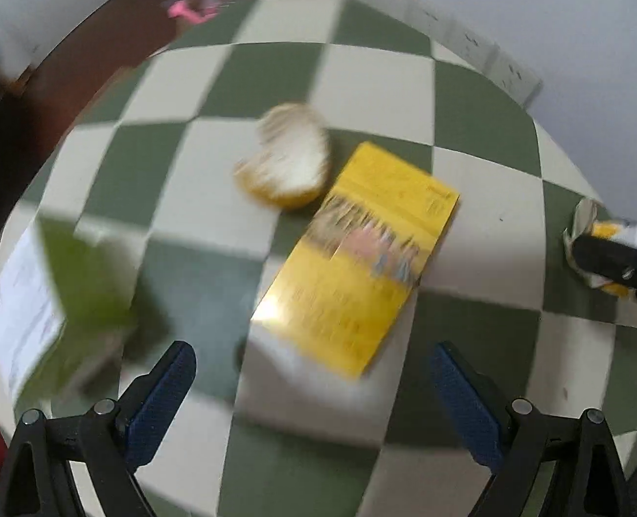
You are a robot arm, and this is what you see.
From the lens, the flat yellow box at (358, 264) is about 15 cm away.
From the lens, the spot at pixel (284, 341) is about 15 cm away.
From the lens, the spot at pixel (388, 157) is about 16 cm away.
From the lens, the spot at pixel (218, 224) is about 17 cm away.
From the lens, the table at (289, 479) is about 13 cm away.
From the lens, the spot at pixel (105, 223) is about 17 cm away.
